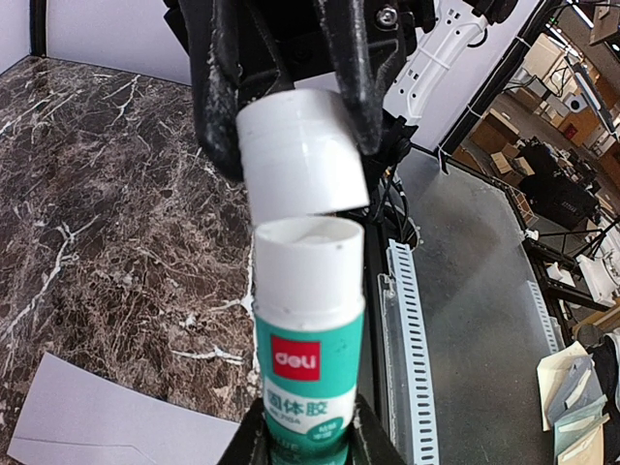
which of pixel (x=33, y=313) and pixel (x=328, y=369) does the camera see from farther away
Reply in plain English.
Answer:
Of the two, pixel (x=33, y=313) and pixel (x=328, y=369), the farther is pixel (x=33, y=313).
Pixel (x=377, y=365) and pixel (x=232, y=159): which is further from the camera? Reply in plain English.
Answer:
Of pixel (x=377, y=365) and pixel (x=232, y=159), the more remote from the camera is pixel (x=377, y=365).
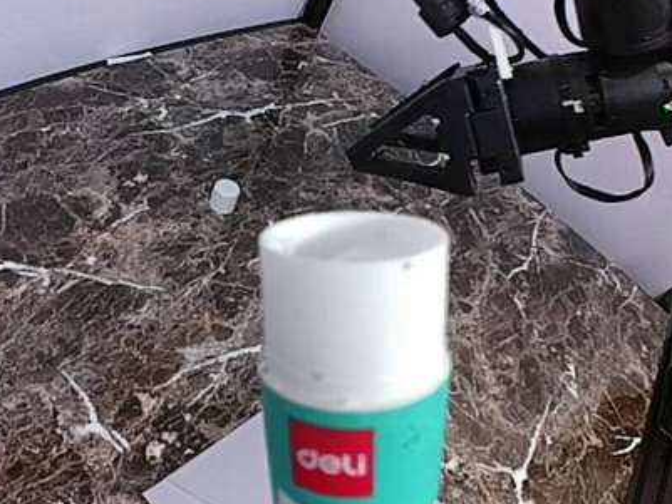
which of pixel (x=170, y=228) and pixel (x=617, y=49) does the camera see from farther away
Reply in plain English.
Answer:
Of the two, pixel (x=170, y=228) and pixel (x=617, y=49), the farther is pixel (x=170, y=228).
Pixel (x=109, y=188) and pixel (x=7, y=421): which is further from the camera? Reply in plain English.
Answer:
Of pixel (x=109, y=188) and pixel (x=7, y=421), the more remote from the camera is pixel (x=109, y=188).
